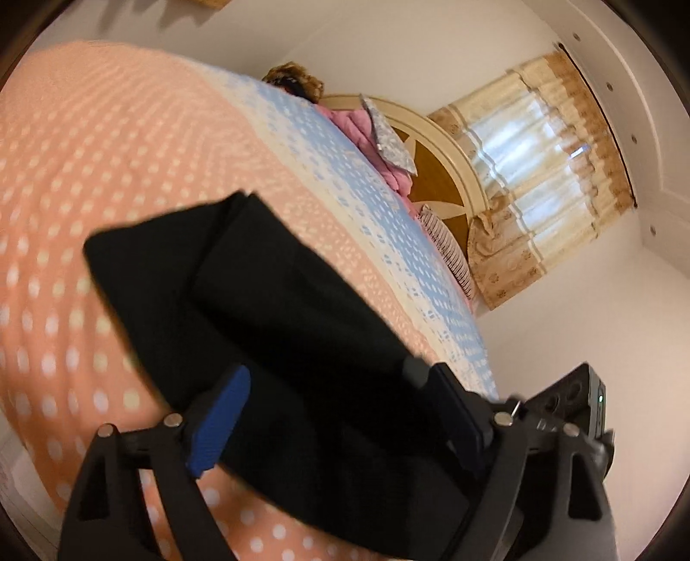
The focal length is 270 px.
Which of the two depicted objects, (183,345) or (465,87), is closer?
(183,345)

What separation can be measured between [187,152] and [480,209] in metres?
1.707

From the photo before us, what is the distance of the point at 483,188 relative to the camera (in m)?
1.413

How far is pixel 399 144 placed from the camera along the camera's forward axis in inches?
44.05

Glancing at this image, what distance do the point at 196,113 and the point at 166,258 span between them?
23.0 cm

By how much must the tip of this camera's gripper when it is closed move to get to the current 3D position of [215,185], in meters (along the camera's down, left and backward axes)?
(-0.131, 0.104, -0.069)

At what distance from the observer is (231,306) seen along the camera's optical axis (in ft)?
0.437

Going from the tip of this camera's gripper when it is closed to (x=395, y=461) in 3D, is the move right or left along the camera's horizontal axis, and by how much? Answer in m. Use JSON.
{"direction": "right", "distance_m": 0.034}

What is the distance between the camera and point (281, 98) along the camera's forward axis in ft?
1.948

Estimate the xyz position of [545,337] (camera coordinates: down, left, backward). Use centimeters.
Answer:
(31.3, -159.2, -154.8)

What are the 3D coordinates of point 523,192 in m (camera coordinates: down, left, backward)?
(-0.693, -1.243, -1.341)

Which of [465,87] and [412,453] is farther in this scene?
[465,87]

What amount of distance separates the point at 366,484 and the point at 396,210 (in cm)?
90.2

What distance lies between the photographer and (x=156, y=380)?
98 mm

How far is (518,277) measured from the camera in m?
1.575

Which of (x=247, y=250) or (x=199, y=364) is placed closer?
(x=199, y=364)

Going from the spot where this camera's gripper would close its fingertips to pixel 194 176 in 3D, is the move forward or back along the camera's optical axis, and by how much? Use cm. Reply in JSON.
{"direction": "forward", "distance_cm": 5.0}

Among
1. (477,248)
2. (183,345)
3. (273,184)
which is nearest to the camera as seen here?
(183,345)

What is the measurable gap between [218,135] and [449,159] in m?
1.550

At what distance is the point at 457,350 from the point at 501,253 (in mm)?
1335

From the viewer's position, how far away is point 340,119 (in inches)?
40.73

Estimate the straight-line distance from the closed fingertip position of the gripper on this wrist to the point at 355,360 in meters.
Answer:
0.011

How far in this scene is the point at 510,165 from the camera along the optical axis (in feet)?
4.262

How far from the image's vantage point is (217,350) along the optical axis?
0.126 metres

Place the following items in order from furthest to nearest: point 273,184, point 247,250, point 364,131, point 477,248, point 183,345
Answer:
point 477,248 → point 364,131 → point 273,184 → point 247,250 → point 183,345

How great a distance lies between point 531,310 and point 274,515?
220.2cm

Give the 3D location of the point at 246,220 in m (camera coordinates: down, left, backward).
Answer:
(-0.050, 0.059, -0.162)
